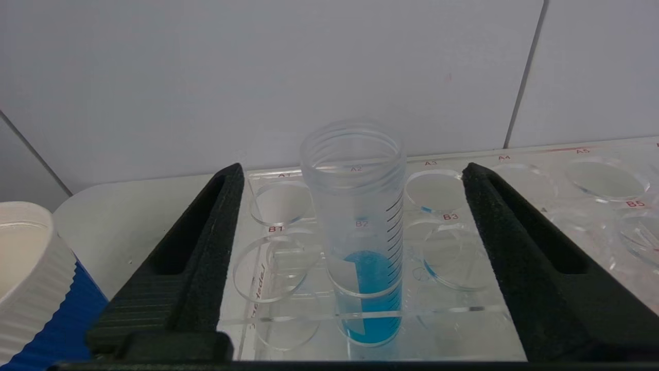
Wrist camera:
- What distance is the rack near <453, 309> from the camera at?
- 0.174 m.
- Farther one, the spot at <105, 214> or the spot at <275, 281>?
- The spot at <105, 214>.
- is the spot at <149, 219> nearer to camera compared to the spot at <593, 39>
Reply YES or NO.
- NO.
